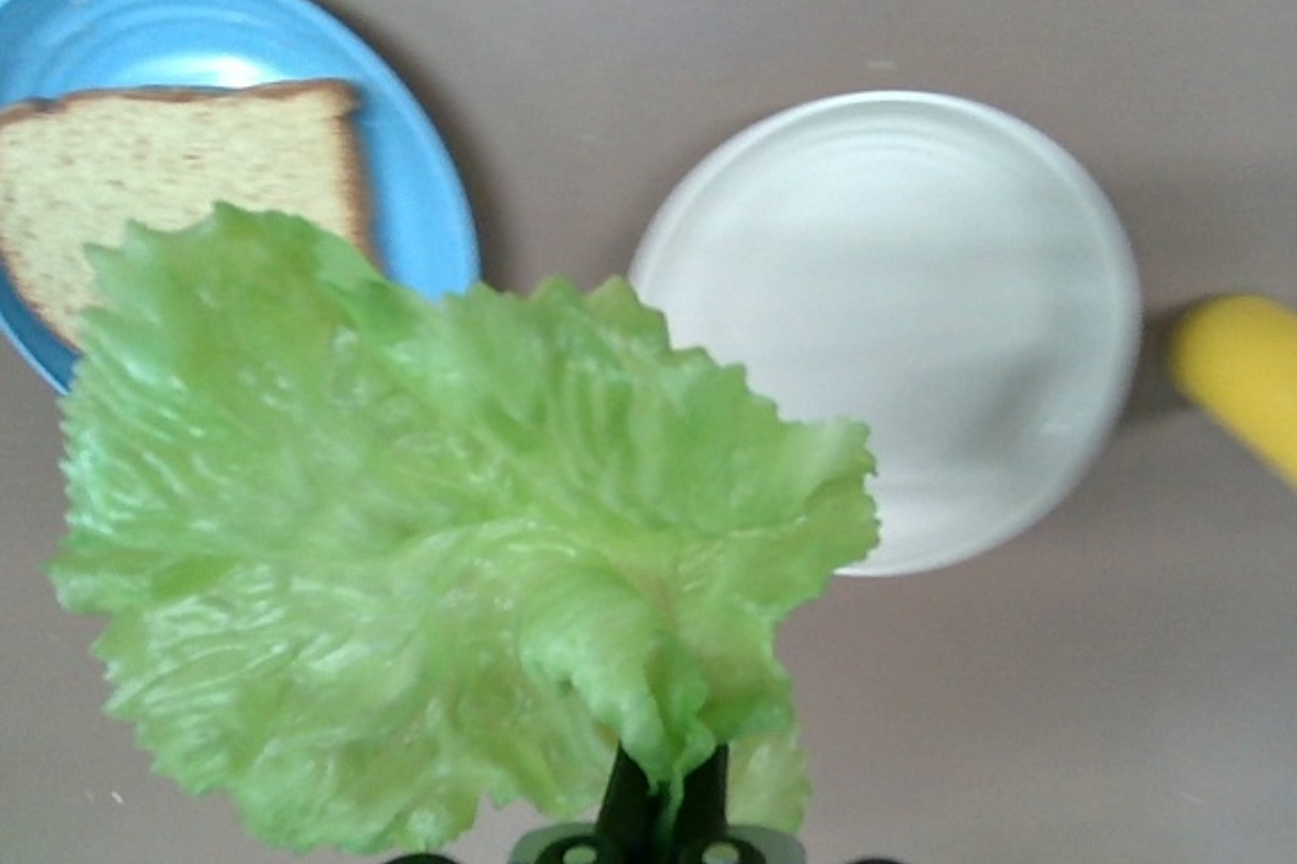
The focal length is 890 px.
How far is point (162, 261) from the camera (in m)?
0.150
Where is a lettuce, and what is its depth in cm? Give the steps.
Pixel: (413, 552)
Edge pixels: (69, 489), (776, 627)
Size in the image = √((776 - 69)² + (627 - 489)²) = 720 px
Real size ≈ 13.3 cm
Depth = focal length · real size / size in the image = 890 · 13.3 / 720 = 16.4 cm
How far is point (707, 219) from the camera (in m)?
0.336
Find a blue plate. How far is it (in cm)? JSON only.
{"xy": [124, 17], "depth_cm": 31.2}
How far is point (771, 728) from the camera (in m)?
0.164
